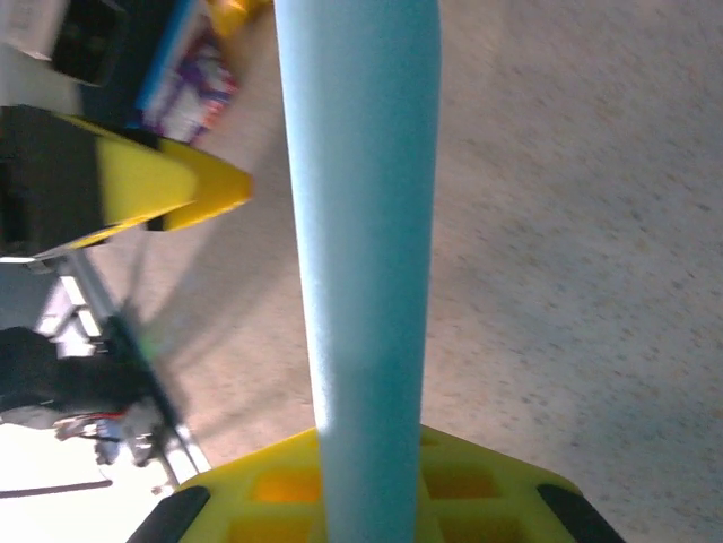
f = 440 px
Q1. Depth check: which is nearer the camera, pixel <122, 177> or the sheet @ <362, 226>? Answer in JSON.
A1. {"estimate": "sheet @ <362, 226>"}

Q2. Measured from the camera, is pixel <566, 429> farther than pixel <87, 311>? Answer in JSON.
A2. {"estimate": false}

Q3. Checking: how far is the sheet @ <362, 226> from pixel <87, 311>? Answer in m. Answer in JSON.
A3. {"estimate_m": 0.700}

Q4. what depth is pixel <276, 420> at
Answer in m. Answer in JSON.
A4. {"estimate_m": 0.359}

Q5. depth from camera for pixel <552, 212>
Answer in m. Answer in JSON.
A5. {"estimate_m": 0.253}

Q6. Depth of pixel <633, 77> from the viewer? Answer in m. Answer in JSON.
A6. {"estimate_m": 0.239}

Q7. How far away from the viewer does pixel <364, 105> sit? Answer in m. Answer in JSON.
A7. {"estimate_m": 0.040}

